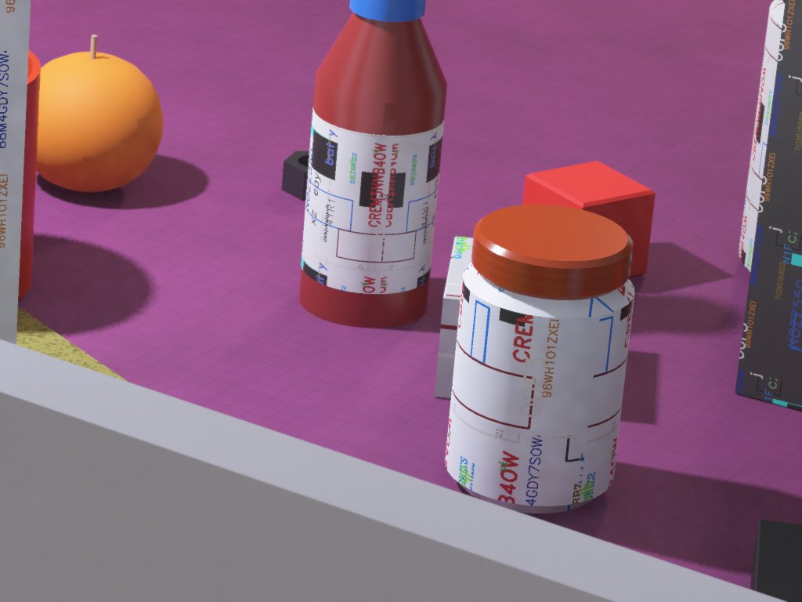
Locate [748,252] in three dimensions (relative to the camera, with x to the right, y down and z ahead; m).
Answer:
(0.147, -0.020, 1.523)

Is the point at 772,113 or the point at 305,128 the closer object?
the point at 772,113

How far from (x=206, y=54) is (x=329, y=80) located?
326 mm

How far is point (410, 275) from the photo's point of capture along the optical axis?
1.447 m

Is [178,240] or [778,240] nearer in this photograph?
[778,240]

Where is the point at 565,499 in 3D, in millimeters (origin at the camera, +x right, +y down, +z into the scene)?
(60, 72, 1299)

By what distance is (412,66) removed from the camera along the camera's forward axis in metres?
1.415

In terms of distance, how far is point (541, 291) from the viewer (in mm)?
1268

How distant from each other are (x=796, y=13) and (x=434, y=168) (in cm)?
16.9

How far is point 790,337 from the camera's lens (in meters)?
1.398

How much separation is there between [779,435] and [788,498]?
0.055 metres

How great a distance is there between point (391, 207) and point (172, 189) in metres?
0.172

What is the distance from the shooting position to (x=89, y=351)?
4.611 ft

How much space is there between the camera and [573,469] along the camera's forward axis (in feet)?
4.250

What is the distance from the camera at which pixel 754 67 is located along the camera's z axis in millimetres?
1786

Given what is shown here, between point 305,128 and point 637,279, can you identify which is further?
point 305,128

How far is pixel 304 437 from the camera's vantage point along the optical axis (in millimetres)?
1349
